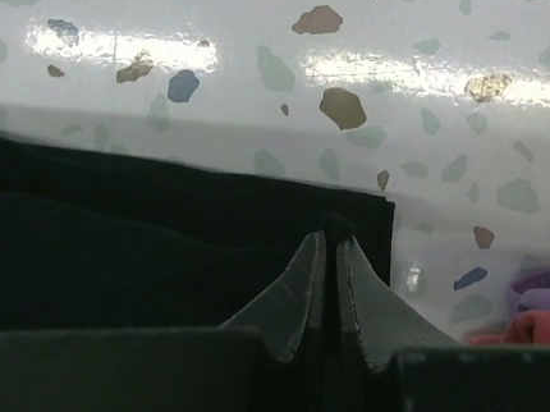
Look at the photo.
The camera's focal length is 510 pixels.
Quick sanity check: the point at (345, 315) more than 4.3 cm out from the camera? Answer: yes
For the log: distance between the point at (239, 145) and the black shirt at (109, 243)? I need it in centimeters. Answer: 7.3 cm
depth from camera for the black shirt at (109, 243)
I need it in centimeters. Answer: 23.5 cm
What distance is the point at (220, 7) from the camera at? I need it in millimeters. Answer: 215 mm
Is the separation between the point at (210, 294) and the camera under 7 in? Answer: no
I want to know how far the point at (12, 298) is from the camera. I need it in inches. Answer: 9.7 in
